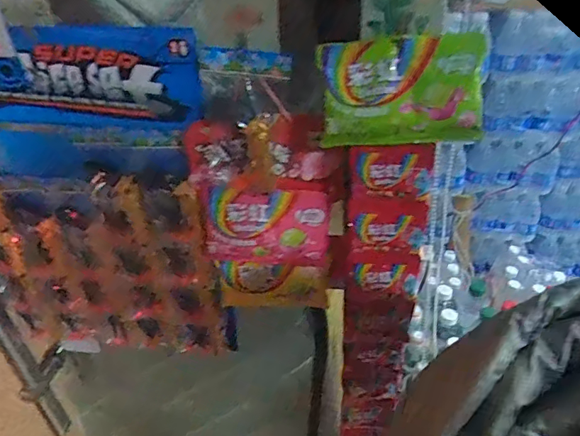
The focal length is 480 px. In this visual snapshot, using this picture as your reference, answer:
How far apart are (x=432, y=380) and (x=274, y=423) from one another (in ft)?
3.069

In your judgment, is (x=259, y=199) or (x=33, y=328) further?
(x=33, y=328)

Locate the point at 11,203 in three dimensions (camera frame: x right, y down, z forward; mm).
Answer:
(-386, -20, 659)

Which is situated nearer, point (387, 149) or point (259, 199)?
point (387, 149)

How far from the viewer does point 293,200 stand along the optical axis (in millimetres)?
596

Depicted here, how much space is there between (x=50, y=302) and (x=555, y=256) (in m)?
1.428

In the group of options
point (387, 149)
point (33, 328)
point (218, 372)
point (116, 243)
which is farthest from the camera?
point (218, 372)

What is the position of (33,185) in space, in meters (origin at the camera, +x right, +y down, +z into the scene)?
(-0.348, -0.044, 0.645)

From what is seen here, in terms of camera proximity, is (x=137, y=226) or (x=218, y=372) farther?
(x=218, y=372)

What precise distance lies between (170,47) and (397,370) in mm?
560

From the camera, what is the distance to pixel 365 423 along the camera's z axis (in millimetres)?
806

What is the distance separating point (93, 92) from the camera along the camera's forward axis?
557mm

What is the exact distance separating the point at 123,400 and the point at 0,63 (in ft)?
3.046

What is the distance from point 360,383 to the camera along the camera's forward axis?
2.466ft

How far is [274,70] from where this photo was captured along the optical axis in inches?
20.04

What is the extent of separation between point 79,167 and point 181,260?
7.11 inches

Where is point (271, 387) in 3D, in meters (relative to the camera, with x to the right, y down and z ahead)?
(-0.045, 0.417, 1.174)

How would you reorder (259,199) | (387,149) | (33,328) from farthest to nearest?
(33,328) > (259,199) > (387,149)

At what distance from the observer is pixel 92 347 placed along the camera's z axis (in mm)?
860

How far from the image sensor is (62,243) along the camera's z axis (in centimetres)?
68.4

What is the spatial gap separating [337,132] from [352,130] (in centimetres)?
1.6

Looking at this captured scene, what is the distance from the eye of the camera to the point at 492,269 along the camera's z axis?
1.544 m

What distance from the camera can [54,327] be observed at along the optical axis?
809 mm
